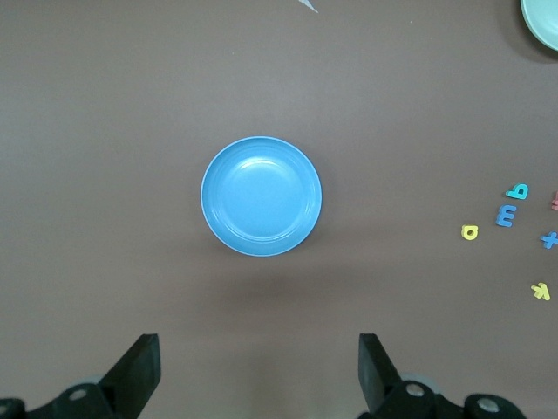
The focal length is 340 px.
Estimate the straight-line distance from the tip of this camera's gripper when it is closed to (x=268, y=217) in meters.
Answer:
0.414

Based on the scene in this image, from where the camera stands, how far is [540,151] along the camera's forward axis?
56.1 cm

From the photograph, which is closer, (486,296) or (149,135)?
(149,135)

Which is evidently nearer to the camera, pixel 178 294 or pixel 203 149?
pixel 203 149

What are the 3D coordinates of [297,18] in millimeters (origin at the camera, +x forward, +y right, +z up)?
(528, 25, 306)

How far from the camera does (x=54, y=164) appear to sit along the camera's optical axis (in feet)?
1.859

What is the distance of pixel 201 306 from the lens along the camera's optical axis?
0.608 meters

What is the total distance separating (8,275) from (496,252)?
0.869 metres

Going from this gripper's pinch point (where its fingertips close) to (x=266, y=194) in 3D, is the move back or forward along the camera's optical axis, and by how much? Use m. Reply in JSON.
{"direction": "forward", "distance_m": 0.405}

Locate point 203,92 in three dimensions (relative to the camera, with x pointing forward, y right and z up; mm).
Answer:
(547, -127, 197)

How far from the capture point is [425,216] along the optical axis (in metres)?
0.580

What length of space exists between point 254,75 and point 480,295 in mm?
550

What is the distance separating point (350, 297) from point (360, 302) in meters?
0.022

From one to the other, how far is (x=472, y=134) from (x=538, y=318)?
0.359 metres

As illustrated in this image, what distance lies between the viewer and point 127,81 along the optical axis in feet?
1.787

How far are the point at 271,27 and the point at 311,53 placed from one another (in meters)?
0.075

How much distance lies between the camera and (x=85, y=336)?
0.618 metres

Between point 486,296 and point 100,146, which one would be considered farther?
point 486,296

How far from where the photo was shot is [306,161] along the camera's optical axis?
0.541m

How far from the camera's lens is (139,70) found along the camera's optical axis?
21.32 inches

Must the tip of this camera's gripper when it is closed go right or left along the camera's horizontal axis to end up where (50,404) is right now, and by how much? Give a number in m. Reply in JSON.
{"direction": "left", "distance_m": 0.062}

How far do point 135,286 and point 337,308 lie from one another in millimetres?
365

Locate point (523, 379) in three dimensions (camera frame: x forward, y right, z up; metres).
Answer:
(0.630, 0.454, -0.311)

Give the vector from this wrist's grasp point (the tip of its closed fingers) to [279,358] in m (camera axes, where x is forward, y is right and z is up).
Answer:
(0.460, 0.006, -0.206)

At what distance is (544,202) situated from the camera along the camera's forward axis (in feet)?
1.889
